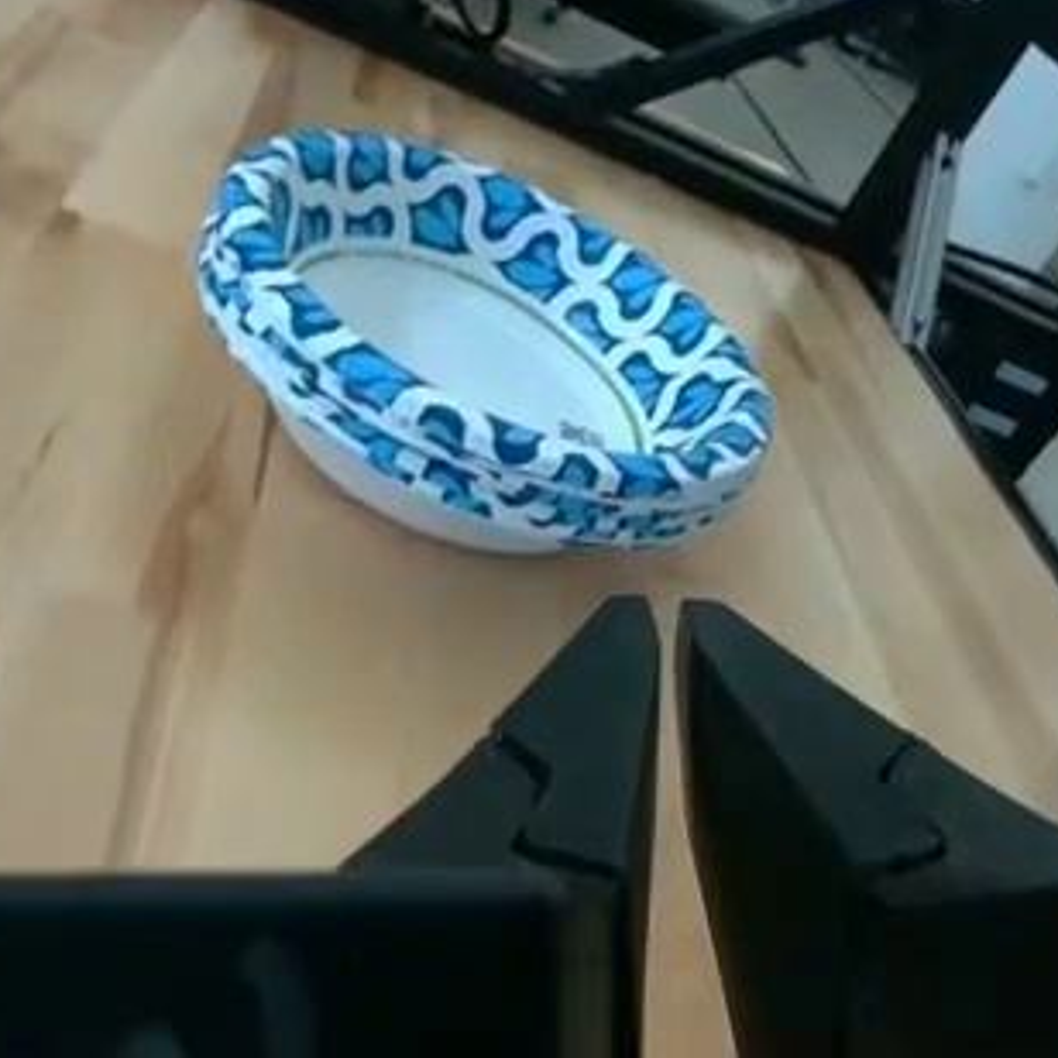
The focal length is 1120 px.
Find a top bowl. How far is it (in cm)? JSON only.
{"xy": [468, 314], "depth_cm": 34.9}
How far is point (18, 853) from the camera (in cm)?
17.7
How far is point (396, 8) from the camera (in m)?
0.519
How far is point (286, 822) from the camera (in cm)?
20.4
